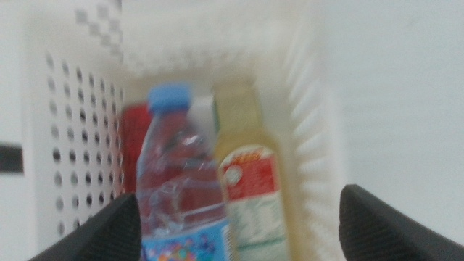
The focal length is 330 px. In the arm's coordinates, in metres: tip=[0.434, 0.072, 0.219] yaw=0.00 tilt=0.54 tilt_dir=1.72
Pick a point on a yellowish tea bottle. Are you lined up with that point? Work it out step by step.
Yellowish tea bottle: pixel (249, 180)
Going straight down, the gripper lands at: (253, 199)
Gap right in the image ≈ -0.002 m
Gap up in the image ≈ 0.014 m
Image right, in the arm's axes = (cos(yaw), sin(yaw)) = (cos(0.00), sin(0.00)) = (1.000, 0.000)
Image up, in the arm's axes = (-sin(yaw), cos(yaw)) = (0.000, 1.000)
Move = gap right × image right + gap up × image up = -0.002 × (1.000, 0.000) + 0.014 × (0.000, 1.000) = (-0.002, 0.014) m
Target = tip + move = (0.434, 0.072) + (-0.002, 0.014) = (0.432, 0.086) m
Distance to move = √((-0.002)² + 0.014²) = 0.014 m
Lined up (within 0.02 m)? 0.014 < 0.02, so yes
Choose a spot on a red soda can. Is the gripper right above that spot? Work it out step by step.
Red soda can: pixel (134, 134)
Going straight down, the gripper lands at: (253, 199)
Gap right in the image ≈ -0.102 m
Gap up in the image ≈ 0.057 m
Image right, in the arm's axes = (cos(yaw), sin(yaw)) = (cos(0.00), sin(0.00)) = (1.000, 0.000)
Image up, in the arm's axes = (-sin(yaw), cos(yaw)) = (0.000, 1.000)
Move = gap right × image right + gap up × image up = -0.102 × (1.000, 0.000) + 0.057 × (0.000, 1.000) = (-0.102, 0.057) m
Target = tip + move = (0.434, 0.072) + (-0.102, 0.057) = (0.332, 0.129) m
Distance to move = √((-0.102)² + 0.057²) = 0.117 m
Lined up (within 0.02 m)? 0.117 ≥ 0.02, so no
